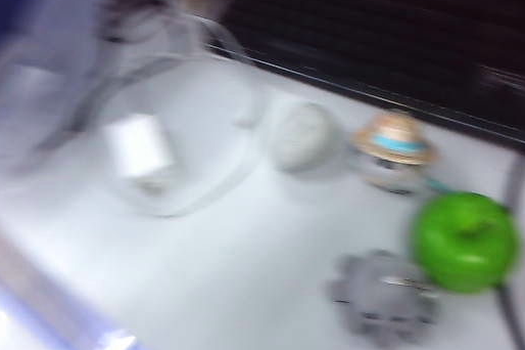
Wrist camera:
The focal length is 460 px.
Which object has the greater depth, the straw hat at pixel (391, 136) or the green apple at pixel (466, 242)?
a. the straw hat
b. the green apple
a. the straw hat
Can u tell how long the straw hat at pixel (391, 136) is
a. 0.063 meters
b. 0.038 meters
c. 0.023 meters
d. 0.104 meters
a. 0.063 meters
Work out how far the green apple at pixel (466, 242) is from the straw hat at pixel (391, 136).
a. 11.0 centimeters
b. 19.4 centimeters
a. 11.0 centimeters
